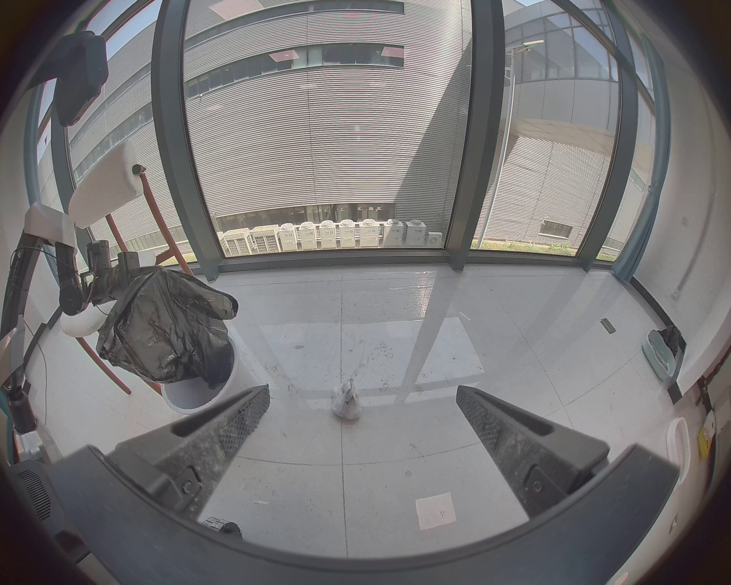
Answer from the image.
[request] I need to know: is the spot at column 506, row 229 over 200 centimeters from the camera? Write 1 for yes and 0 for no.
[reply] 0
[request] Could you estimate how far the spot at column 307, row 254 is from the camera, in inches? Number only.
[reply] 42.4
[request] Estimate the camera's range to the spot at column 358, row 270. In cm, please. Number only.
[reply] 105.2
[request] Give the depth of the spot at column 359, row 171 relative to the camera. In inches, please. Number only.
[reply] 33.6
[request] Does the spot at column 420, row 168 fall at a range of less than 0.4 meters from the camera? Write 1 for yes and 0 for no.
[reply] 0
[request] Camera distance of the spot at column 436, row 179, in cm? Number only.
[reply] 88.5
